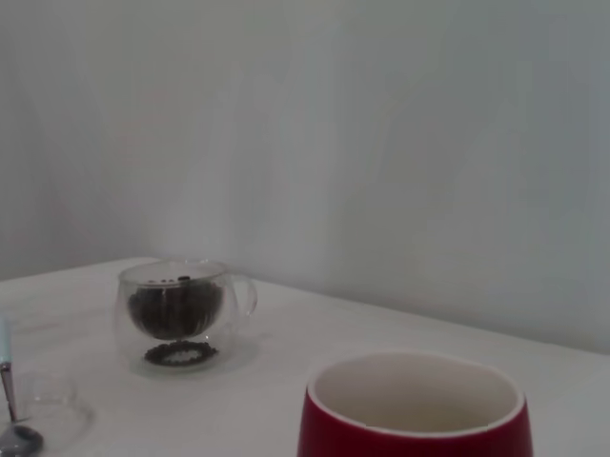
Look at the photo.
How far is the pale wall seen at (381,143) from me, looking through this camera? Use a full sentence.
The distance from the camera to the pale wall seen at (381,143) is 625mm.
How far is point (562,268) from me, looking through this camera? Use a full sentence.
The distance from the camera to point (562,268) is 539mm.
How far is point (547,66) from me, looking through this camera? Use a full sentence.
The distance from the camera to point (547,66) is 515mm.
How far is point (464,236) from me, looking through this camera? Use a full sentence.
The distance from the camera to point (464,236) is 590mm.
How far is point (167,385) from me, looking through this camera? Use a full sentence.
The distance from the camera to point (167,385) is 482mm.
